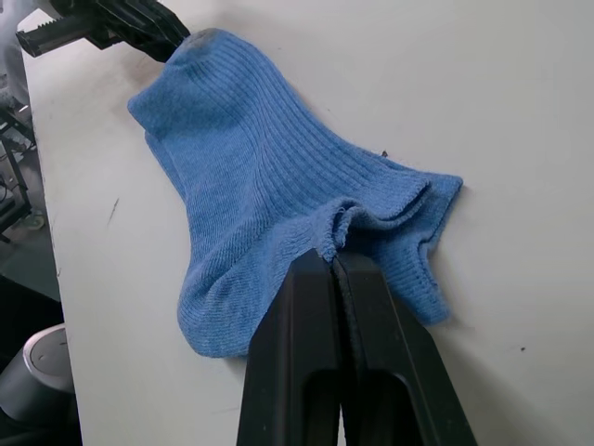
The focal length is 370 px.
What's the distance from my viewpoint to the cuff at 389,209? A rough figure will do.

Approx. 11 centimeters.

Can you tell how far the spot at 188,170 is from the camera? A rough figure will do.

Approx. 19 centimeters.

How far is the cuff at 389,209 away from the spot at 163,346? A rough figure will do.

Approx. 10 centimeters.

